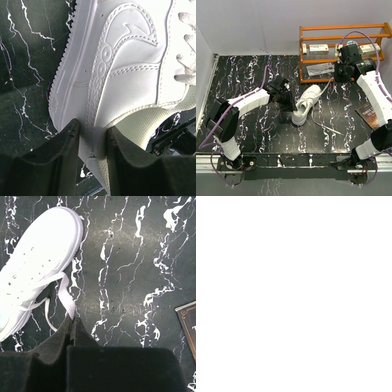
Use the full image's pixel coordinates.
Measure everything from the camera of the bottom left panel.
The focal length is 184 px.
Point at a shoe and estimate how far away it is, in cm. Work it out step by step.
Location: (29, 276)
Opposite edges: (7, 337), (82, 223)
Apparent span = sqrt((82 - 7)**2 + (337 - 223)**2) = 136 px
Real span ~ 24.1 cm
Distance = focal length * real span / apparent span = 184 * 24.1 / 136 = 32.6 cm
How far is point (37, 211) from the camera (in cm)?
34.3
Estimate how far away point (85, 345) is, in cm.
8.5
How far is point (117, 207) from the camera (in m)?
0.321
